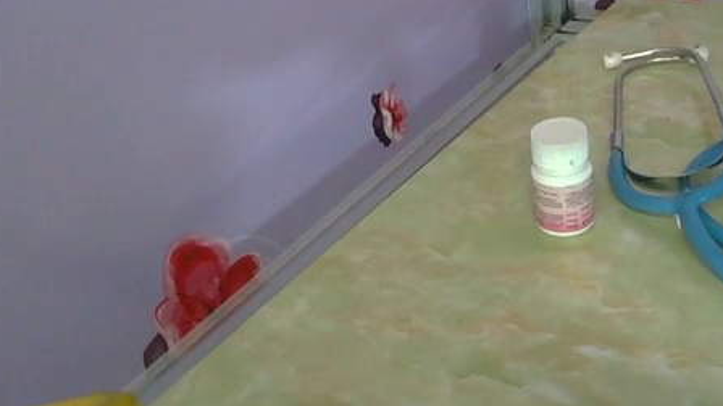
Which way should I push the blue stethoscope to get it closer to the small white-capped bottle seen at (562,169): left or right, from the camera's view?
Left.

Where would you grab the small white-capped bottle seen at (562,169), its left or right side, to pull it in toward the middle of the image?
Left.

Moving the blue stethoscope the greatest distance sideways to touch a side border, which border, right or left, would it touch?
Left.

